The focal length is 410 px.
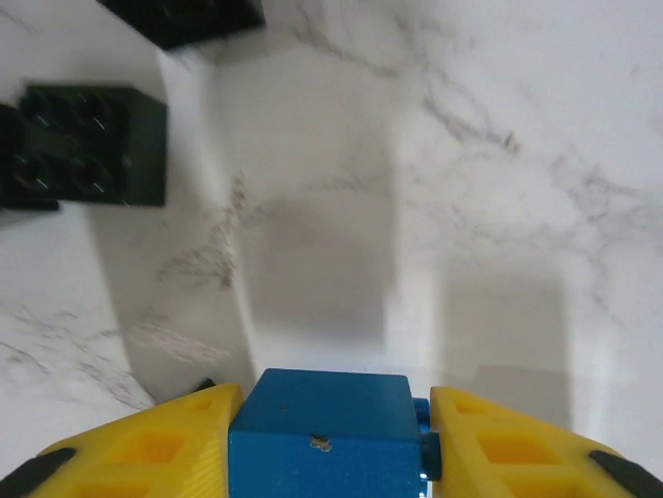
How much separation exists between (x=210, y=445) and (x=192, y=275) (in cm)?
6.4

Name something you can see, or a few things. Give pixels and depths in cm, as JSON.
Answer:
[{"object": "blue brick", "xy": [323, 436], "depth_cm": 7.9}]

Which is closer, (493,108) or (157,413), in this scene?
(157,413)

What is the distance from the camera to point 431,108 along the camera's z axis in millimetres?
113

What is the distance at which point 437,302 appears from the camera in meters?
0.117

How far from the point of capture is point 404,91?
0.113m

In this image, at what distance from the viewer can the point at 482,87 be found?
0.363 ft

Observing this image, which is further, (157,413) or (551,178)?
(551,178)

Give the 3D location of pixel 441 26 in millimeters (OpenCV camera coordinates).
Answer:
(30, -62, 111)

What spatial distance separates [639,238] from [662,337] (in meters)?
0.028

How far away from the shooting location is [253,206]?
0.122 meters

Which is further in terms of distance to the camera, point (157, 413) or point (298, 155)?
point (298, 155)

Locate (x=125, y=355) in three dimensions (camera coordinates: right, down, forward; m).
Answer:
(-0.067, 0.033, 0.131)

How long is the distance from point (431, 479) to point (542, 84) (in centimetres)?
10.1

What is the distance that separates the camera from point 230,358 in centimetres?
12.7

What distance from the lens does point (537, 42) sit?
10.8 cm

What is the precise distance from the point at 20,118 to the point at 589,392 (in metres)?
0.171

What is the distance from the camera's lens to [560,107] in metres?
0.109
